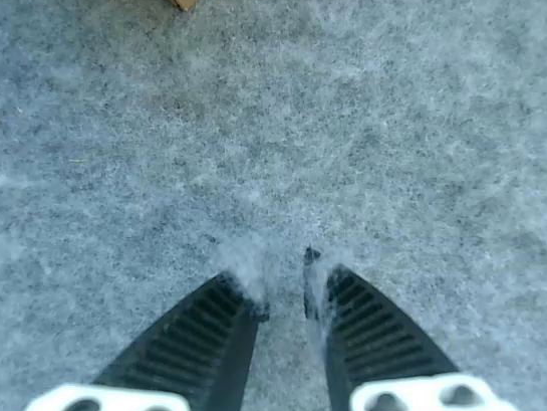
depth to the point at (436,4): 13 cm
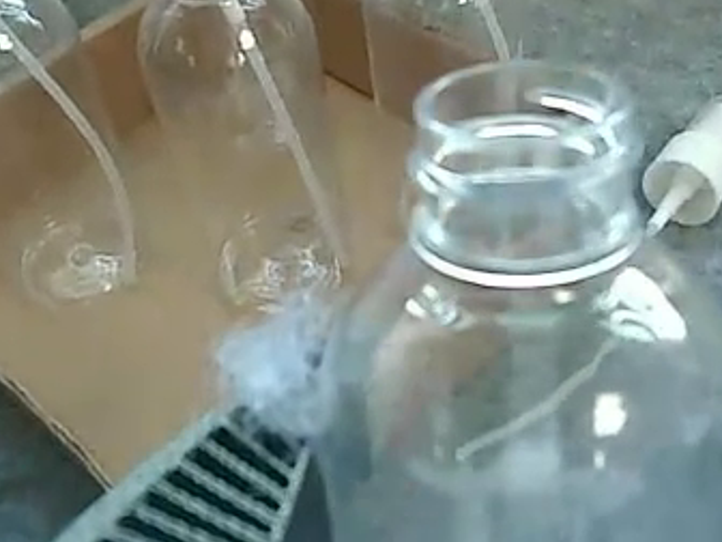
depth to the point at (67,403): 27 cm
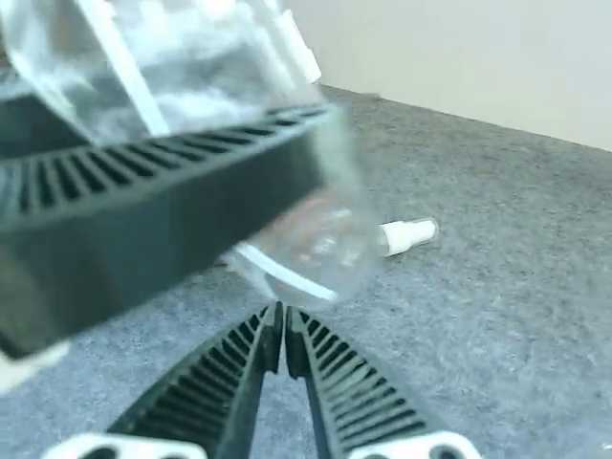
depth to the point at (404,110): 47 cm
